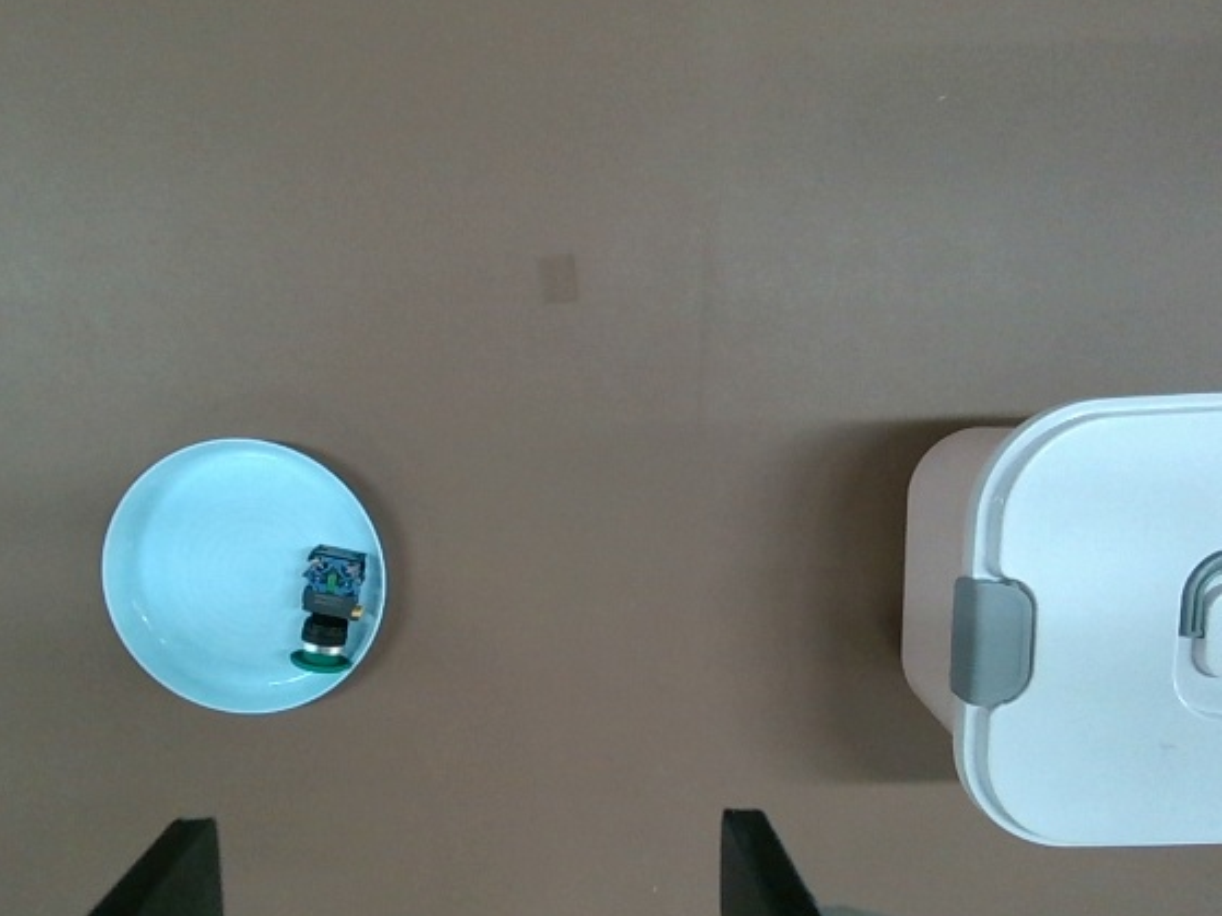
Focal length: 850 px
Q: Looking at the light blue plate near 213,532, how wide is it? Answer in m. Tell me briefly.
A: I'd estimate 0.186 m.
